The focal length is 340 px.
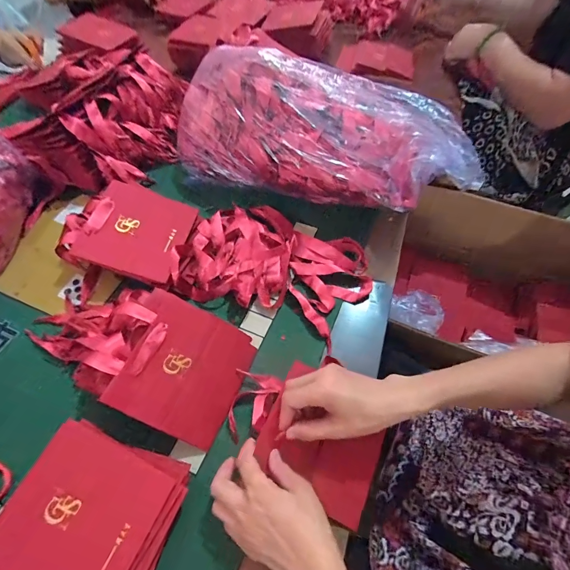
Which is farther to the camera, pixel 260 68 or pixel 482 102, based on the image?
pixel 482 102

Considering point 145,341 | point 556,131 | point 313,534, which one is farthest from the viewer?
point 556,131

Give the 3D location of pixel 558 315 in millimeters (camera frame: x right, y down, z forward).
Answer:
(633, 71, 779)

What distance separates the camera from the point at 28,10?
1835 millimetres

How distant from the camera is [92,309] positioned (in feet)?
1.541

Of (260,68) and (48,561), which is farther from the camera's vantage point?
(260,68)

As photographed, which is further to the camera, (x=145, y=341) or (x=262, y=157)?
(x=262, y=157)

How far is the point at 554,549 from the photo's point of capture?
28.9 cm

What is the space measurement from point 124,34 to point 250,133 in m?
0.667

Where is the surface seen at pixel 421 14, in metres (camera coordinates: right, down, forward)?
(0.393, -0.776, 0.968)

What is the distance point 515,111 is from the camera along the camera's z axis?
73.5 cm

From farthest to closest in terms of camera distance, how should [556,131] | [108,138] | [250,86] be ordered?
1. [556,131]
2. [108,138]
3. [250,86]

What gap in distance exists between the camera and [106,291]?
0.520 meters

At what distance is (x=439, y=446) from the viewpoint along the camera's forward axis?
476 millimetres

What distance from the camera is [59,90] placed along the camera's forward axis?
0.668 meters

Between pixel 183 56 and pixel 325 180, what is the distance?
22.82 inches

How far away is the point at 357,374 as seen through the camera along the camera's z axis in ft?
1.252

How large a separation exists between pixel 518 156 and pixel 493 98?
0.151 m

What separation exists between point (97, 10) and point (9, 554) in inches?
51.76

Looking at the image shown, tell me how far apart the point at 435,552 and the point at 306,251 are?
0.421 m

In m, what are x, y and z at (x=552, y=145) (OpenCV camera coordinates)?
(0.595, -0.312, 0.751)

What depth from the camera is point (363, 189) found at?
491 millimetres

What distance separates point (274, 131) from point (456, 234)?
0.532 meters
